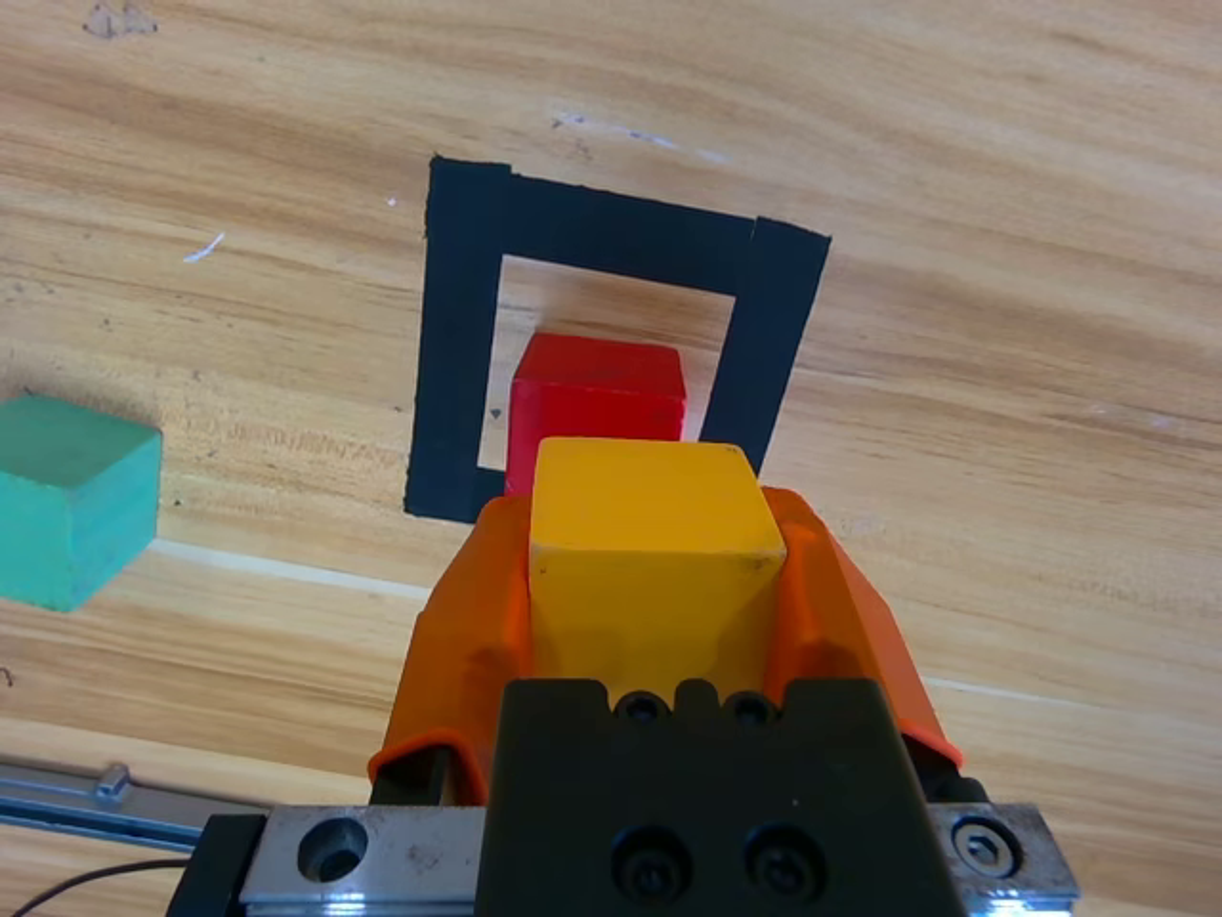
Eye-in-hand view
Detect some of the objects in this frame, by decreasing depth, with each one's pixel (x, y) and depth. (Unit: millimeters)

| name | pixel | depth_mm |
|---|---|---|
| black tape square | [478, 214] | 192 |
| green cube | [79, 488] | 189 |
| red cube | [577, 386] | 169 |

